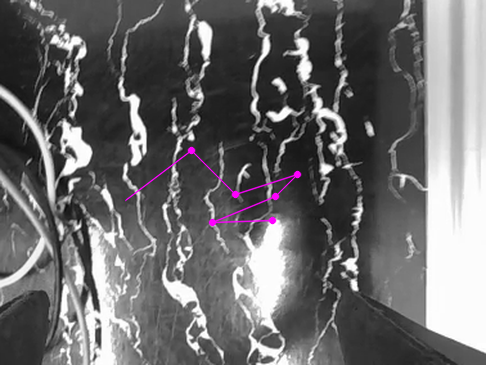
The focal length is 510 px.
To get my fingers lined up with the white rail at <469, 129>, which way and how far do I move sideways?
Roughly 0.18m to the right for the white rail at <469, 129>.
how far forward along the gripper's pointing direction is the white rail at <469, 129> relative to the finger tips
I'd say 0.19m.
